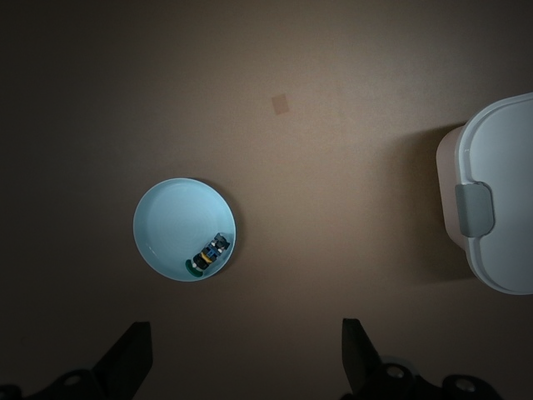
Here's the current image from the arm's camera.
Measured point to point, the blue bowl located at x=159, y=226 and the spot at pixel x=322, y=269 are 11.8 in apart.
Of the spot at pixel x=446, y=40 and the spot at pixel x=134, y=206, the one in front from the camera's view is the spot at pixel x=446, y=40.
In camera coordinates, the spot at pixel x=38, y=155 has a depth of 23.2 in.
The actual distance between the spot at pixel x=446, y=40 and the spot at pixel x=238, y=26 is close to 13.0 in.
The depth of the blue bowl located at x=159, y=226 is 22.9 in.
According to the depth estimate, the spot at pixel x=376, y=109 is 20.5 in from the camera.
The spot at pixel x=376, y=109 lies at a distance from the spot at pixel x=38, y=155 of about 23.9 in.
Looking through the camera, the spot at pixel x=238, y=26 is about 20.6 in away.
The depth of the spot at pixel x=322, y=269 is 22.4 in.
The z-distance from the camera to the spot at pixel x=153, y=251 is 23.2 in.
